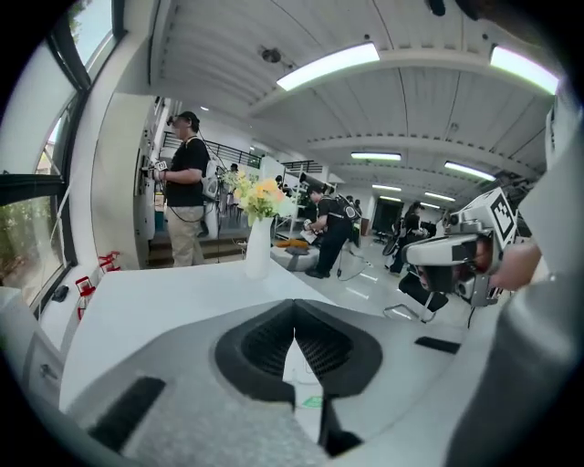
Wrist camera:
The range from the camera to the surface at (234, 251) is 236 centimeters.
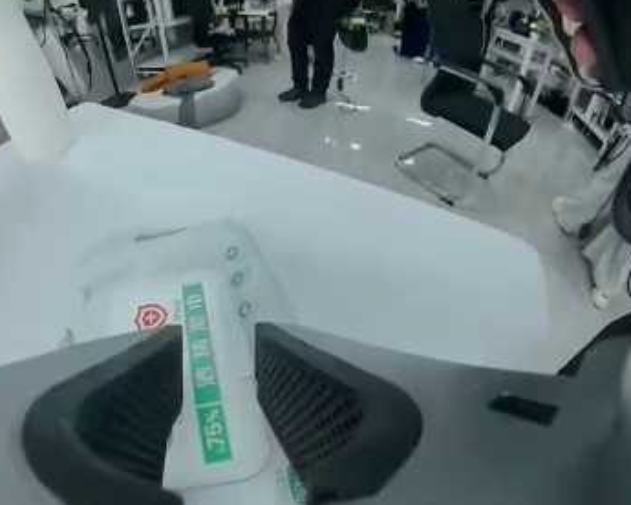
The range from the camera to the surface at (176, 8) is 209 centimeters.
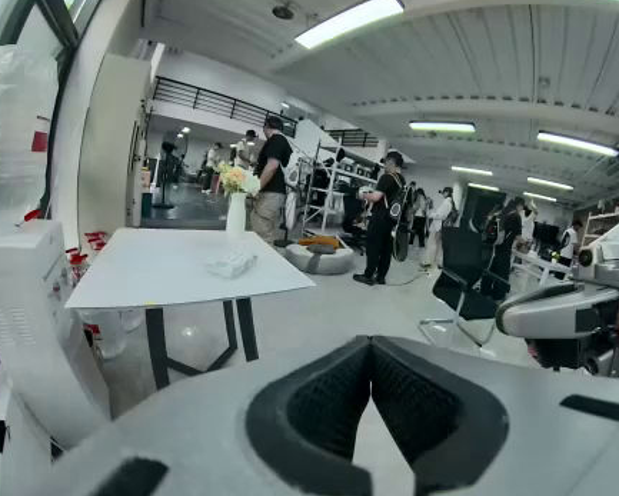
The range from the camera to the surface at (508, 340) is 150 centimeters.
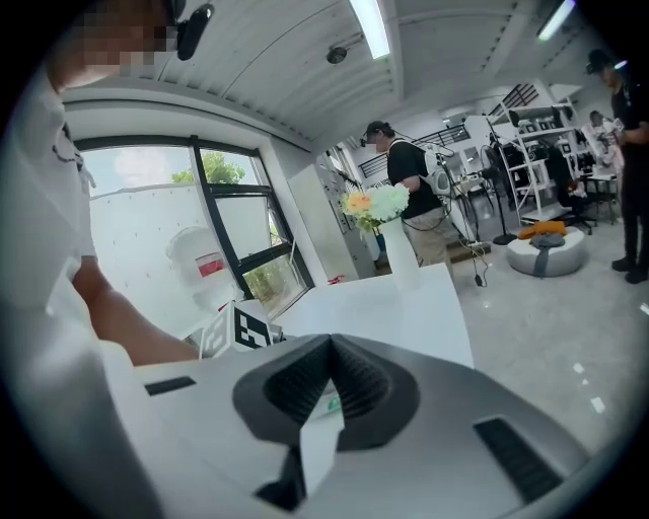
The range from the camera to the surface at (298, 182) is 176 centimeters.
